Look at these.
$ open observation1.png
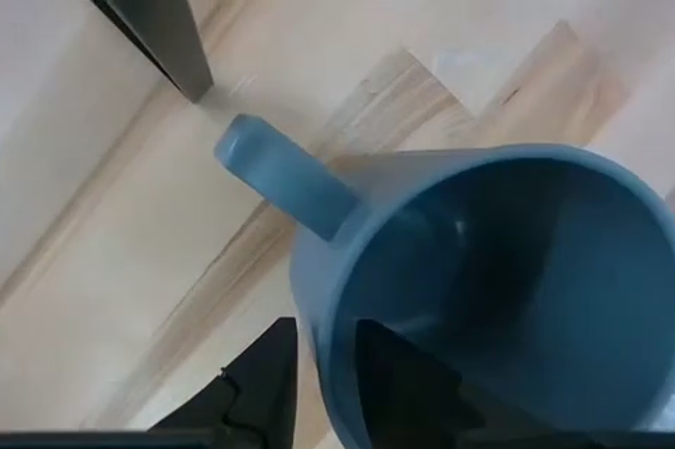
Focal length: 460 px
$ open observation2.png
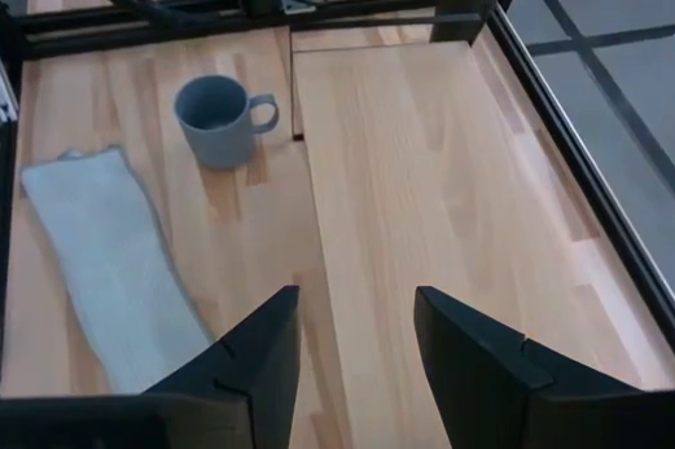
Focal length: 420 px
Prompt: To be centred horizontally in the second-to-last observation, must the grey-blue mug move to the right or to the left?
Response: left

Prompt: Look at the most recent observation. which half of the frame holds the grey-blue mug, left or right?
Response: left

